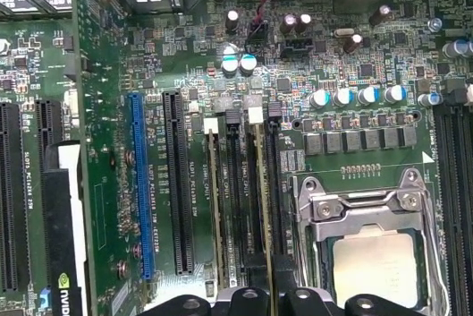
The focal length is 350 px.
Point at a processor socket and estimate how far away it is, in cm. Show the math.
Pixel: (374, 264)
Opposite edges: (333, 265), (416, 265)
Span in the image = 416 - 333 = 83 px
Real span: about 4.3 cm
Distance from the camera = focal length * real span / span in the image = 350 * 4.3 / 83 = 18.1 cm
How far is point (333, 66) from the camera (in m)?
0.189
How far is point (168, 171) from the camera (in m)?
0.178
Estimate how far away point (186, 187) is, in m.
0.180
